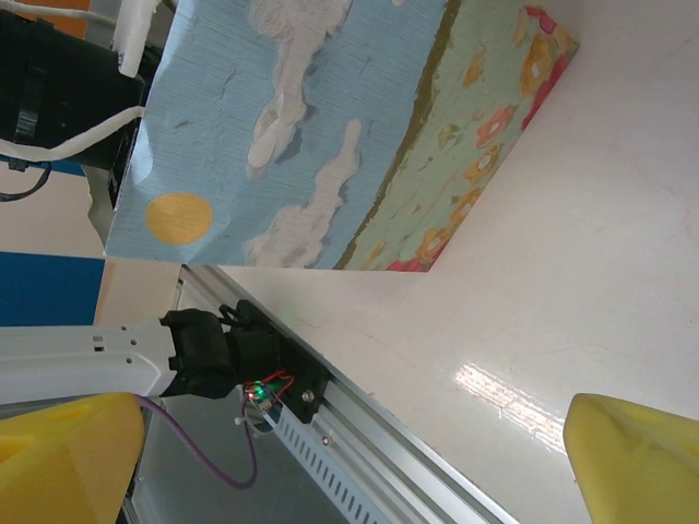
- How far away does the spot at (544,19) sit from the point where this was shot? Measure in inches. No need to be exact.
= 11
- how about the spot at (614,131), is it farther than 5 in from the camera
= Yes
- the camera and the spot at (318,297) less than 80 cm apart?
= Yes
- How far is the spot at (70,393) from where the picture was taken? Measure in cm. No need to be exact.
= 36
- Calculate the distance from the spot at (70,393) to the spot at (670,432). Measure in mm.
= 420
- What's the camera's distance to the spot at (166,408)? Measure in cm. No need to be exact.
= 77
